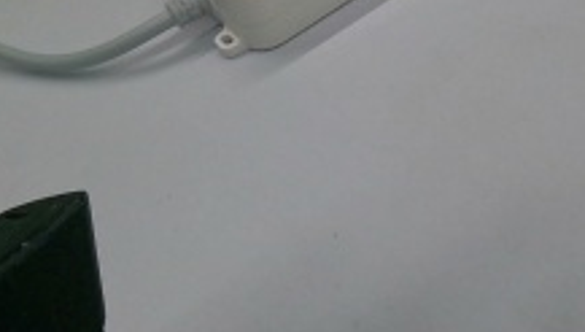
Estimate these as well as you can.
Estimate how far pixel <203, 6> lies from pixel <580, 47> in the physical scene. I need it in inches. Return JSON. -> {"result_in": 5.9}
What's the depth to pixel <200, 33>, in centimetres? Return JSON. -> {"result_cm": 26.5}
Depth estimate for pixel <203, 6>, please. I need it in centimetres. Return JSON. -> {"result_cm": 25.1}
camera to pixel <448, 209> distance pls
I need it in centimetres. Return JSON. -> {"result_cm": 17.9}
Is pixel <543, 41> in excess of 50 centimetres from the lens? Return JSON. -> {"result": false}
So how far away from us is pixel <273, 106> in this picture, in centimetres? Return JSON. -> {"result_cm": 22.6}
